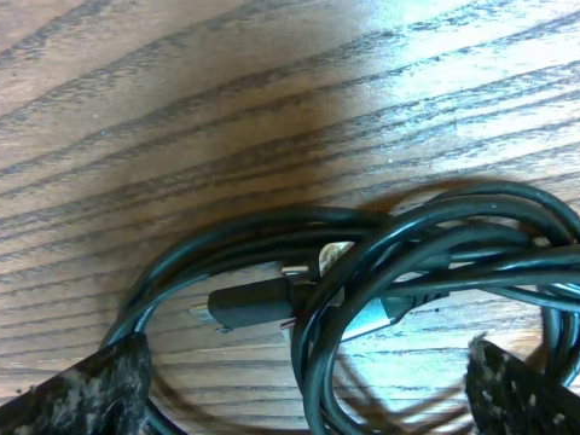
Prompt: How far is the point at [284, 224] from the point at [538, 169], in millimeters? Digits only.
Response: 69

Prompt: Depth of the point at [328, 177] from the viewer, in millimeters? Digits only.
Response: 104

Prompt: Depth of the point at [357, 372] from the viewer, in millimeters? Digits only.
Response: 123

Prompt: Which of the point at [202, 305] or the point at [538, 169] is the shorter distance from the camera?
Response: point at [538, 169]

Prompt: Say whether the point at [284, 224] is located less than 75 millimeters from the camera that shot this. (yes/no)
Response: no

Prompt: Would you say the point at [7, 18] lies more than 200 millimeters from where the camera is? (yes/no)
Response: no

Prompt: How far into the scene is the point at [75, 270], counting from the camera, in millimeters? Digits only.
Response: 119

